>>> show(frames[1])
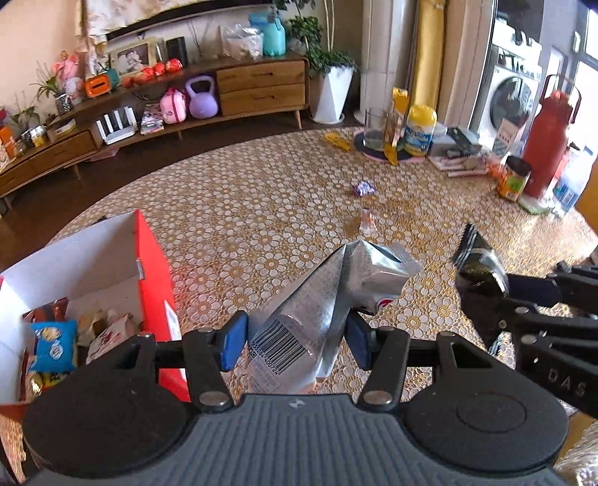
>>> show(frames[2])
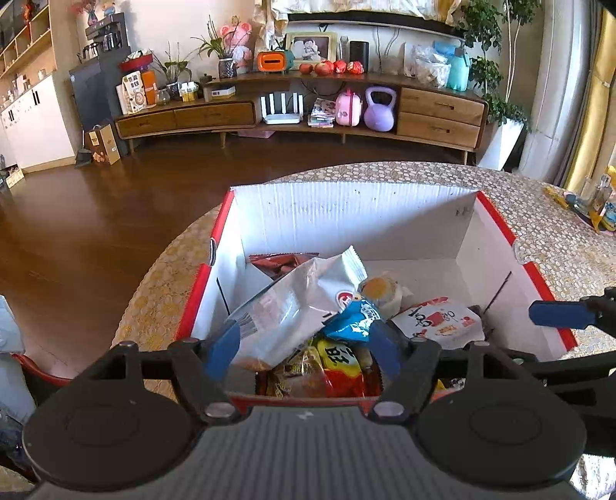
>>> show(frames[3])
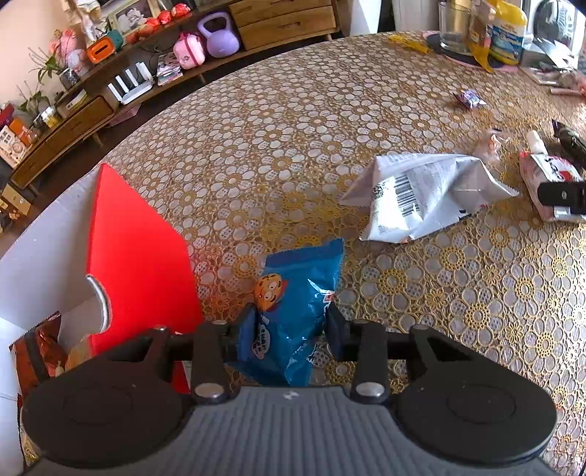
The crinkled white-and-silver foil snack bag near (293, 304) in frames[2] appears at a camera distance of 192 mm.
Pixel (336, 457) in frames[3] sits 42 mm from the camera.
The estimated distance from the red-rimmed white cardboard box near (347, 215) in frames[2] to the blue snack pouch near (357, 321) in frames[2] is 136 mm.
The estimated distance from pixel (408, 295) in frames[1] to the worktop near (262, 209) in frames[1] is 260 mm.
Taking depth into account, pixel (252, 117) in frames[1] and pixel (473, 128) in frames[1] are 1473 mm apart.
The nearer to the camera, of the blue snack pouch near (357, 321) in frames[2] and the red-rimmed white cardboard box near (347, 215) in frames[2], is the blue snack pouch.
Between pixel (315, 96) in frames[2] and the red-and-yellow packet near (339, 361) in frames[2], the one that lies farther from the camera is pixel (315, 96) in frames[2].
